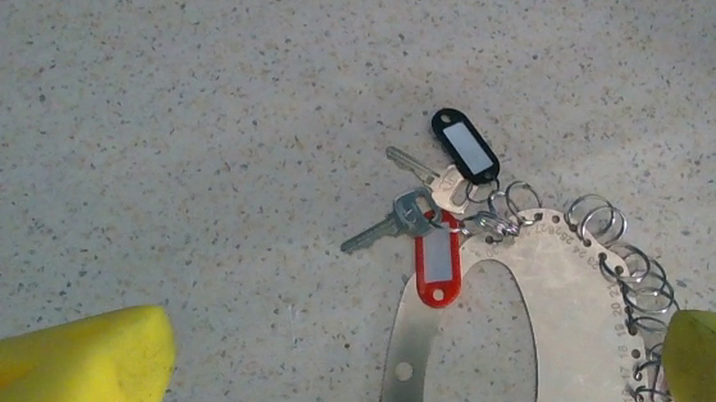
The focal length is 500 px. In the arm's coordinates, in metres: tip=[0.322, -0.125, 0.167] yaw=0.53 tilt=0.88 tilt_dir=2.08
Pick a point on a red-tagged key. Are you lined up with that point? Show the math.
Red-tagged key: at (437, 254)
Going straight down, the gripper lands at: (411, 355)
Error right in the image ≈ 0.013 m
Error up in the image ≈ 0.048 m
Image right, in the arm's axes = (cos(yaw), sin(yaw)) = (cos(0.53), sin(0.53)) = (0.863, 0.506)
Image up, in the arm's axes = (-sin(yaw), cos(yaw)) = (-0.506, 0.863)
Move = error right · image right + error up · image up = 0.013 · (0.863, 0.506) + 0.048 · (-0.506, 0.863) = (-0.013, 0.048) m
New position = tip + move = (0.322, -0.125) + (-0.013, 0.048) = (0.309, -0.077) m
Distance to move = √((-0.013)² + 0.048²) = 0.050 m
Lined up (within 0.02 m)? 0.050 ≥ 0.02, so no
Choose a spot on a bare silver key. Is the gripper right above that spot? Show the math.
Bare silver key: at (407, 219)
Going straight down, the gripper lands at: (411, 355)
Error right in the image ≈ -0.002 m
Error up in the image ≈ 0.065 m
Image right, in the arm's axes = (cos(yaw), sin(yaw)) = (cos(0.53), sin(0.53)) = (0.863, 0.506)
Image up, in the arm's axes = (-sin(yaw), cos(yaw)) = (-0.506, 0.863)
Move = error right · image right + error up · image up = -0.002 · (0.863, 0.506) + 0.065 · (-0.506, 0.863) = (-0.035, 0.055) m
New position = tip + move = (0.322, -0.125) + (-0.035, 0.055) = (0.287, -0.070) m
Distance to move = √((-0.035)² + 0.055²) = 0.065 m
Lined up (within 0.02 m)? 0.065 ≥ 0.02, so no
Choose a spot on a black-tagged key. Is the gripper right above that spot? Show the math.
Black-tagged key: at (477, 161)
Going straight down, the gripper lands at: (411, 355)
Error right in the image ≈ 0.034 m
Error up in the image ≈ 0.096 m
Image right, in the arm's axes = (cos(yaw), sin(yaw)) = (cos(0.53), sin(0.53)) = (0.863, 0.506)
Image up, in the arm's axes = (-sin(yaw), cos(yaw)) = (-0.506, 0.863)
Move = error right · image right + error up · image up = 0.034 · (0.863, 0.506) + 0.096 · (-0.506, 0.863) = (-0.019, 0.100) m
New position = tip + move = (0.322, -0.125) + (-0.019, 0.100) = (0.303, -0.025) m
Distance to move = √((-0.019)² + 0.100²) = 0.102 m
Lined up (within 0.02 m)? 0.102 ≥ 0.02, so no
